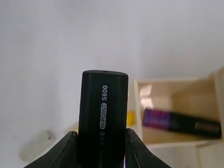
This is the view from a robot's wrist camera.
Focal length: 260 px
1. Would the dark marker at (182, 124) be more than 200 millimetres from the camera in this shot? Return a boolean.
true
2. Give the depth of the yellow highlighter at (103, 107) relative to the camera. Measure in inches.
5.2 inches
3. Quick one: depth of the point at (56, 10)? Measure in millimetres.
482 millimetres
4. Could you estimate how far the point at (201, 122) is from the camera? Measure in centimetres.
33.5 centimetres
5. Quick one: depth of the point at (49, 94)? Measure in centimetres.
42.8 centimetres
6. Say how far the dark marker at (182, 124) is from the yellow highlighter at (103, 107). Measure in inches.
8.9 inches
